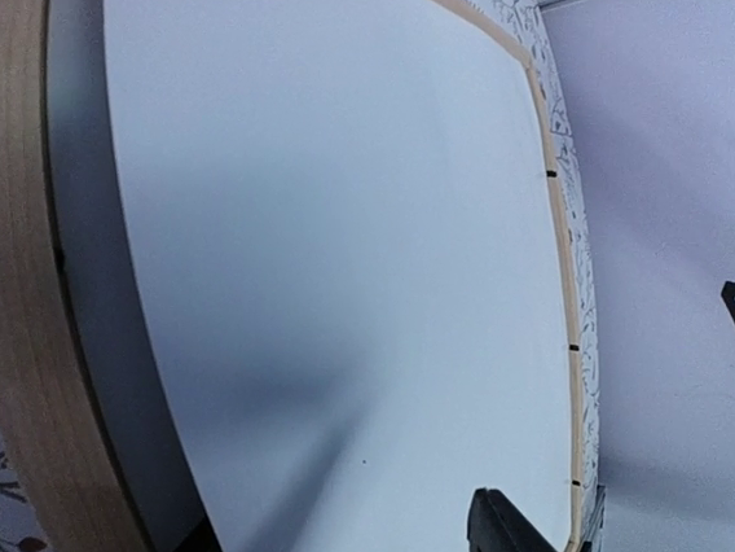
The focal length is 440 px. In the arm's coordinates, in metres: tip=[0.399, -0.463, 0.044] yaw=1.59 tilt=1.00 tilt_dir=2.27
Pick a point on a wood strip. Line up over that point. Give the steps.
Wood strip: pixel (32, 371)
Spot straight below the gripper: (311, 494)
Offset right in the picture ≈ -0.065 m
Offset up in the picture ≈ 0.034 m
Picture right, in the arm's axes = (cos(yaw), sin(yaw)) = (cos(1.59), sin(1.59)) = (-0.019, 1.000)
Picture up, in the arm's axes = (-sin(yaw), cos(yaw)) = (-1.000, -0.019)
Move = offset right · picture right + offset up · picture up = -0.065 · (-0.019, 1.000) + 0.034 · (-1.000, -0.019) = (-0.033, -0.066) m
Goal = tip + move = (0.399, -0.463) + (-0.033, -0.066) = (0.366, -0.529) m
Distance to move = √((-0.033)² + (-0.066)²) = 0.074 m
Lined up before moving (within 0.02 m)? 0.074 ≥ 0.02, so no
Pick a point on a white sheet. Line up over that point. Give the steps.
White sheet: pixel (339, 219)
Spot straight below the gripper: (311, 494)
Offset right in the picture ≈ 0.011 m
Offset up in the picture ≈ 0.074 m
Picture right, in the arm's axes = (cos(yaw), sin(yaw)) = (cos(1.59), sin(1.59)) = (-0.019, 1.000)
Picture up, in the arm's axes = (-sin(yaw), cos(yaw)) = (-1.000, -0.019)
Move = offset right · picture right + offset up · picture up = 0.011 · (-0.019, 1.000) + 0.074 · (-1.000, -0.019) = (-0.074, 0.010) m
Goal = tip + move = (0.399, -0.463) + (-0.074, 0.010) = (0.325, -0.453) m
Distance to move = √((-0.074)² + 0.010²) = 0.075 m
Lined up before moving (within 0.02 m)? 0.075 ≥ 0.02, so no
